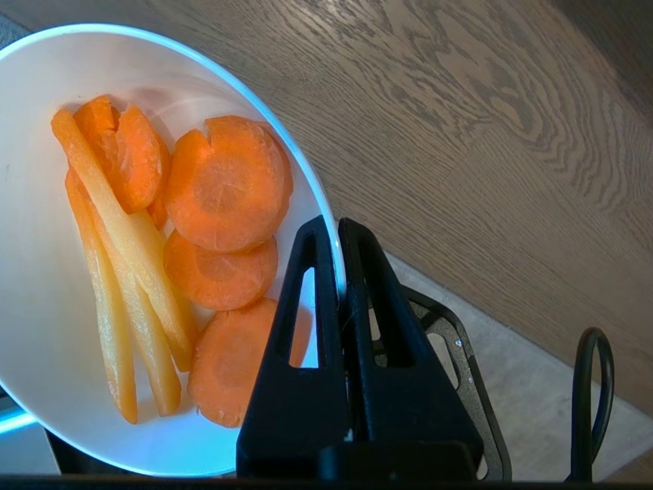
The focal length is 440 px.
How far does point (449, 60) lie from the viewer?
2.020 feet

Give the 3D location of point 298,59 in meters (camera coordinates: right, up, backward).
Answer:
(-0.039, 0.252, -0.591)

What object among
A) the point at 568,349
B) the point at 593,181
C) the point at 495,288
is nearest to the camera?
the point at 593,181

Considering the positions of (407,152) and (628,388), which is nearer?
(407,152)

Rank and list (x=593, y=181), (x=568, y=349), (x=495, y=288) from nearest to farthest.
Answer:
(x=593, y=181), (x=495, y=288), (x=568, y=349)

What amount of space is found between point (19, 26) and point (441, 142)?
23.41 inches

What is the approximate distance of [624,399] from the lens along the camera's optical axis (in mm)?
1025

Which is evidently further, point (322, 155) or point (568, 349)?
point (568, 349)

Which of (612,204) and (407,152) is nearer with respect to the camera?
(407,152)

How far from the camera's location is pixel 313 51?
588mm

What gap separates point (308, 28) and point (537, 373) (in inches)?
32.39

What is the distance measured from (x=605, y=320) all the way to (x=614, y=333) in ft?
0.152

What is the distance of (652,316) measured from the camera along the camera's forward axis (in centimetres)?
90.6

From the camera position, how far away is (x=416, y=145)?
66.6 centimetres

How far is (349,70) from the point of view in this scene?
604mm

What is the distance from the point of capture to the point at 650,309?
89.5 centimetres

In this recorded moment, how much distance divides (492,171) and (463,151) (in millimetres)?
64

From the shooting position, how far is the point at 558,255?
2.634 ft

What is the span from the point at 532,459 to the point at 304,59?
107.3cm

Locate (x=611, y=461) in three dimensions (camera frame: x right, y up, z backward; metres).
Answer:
(0.717, -0.548, -1.133)

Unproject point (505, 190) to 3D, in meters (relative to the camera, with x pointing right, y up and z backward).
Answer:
(0.287, 0.089, -0.723)

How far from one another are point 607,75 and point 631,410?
31.38 inches

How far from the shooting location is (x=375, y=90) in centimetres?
62.0
